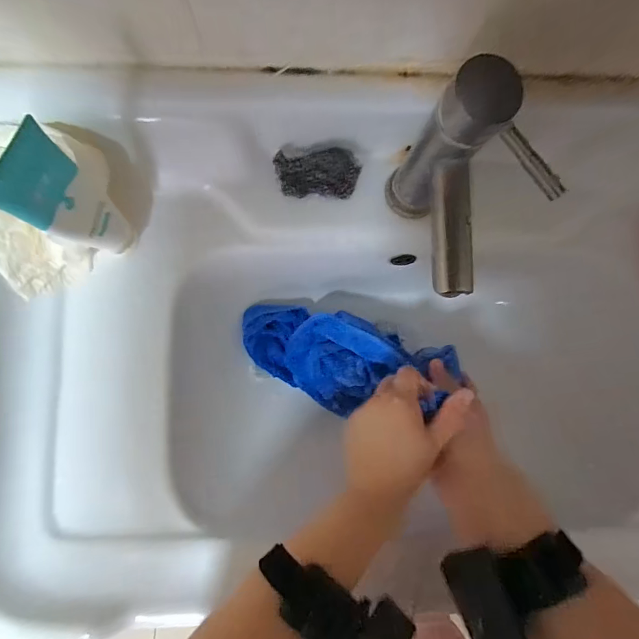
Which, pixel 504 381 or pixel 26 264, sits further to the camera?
pixel 504 381

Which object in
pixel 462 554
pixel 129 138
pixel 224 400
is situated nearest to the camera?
pixel 462 554

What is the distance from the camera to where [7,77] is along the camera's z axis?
0.327m

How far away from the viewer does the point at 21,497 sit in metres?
0.372

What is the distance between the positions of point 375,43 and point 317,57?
0.046 meters

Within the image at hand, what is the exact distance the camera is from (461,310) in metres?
0.530

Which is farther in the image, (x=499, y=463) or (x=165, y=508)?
(x=165, y=508)

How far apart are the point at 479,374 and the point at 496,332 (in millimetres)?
57

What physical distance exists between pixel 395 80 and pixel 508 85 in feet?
0.417

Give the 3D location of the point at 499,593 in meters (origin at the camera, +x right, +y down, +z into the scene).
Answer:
(0.122, 0.186, 0.278)

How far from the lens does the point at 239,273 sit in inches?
17.37

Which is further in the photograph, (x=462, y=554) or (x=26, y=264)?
(x=26, y=264)

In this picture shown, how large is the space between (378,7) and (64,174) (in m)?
0.251

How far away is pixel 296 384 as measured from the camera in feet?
1.648

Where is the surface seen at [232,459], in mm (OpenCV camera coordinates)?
(-93, 149, 436)

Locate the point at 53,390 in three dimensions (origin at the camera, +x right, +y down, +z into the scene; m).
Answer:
(-0.255, 0.068, 0.392)

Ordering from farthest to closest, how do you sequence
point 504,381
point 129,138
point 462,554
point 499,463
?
point 504,381 → point 129,138 → point 499,463 → point 462,554

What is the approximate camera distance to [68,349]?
40.0cm

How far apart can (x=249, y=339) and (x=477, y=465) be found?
0.881 feet

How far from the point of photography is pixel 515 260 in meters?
0.477

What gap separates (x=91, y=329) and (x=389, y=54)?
0.368 meters

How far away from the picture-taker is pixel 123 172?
0.396 meters

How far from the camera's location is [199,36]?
0.305 meters
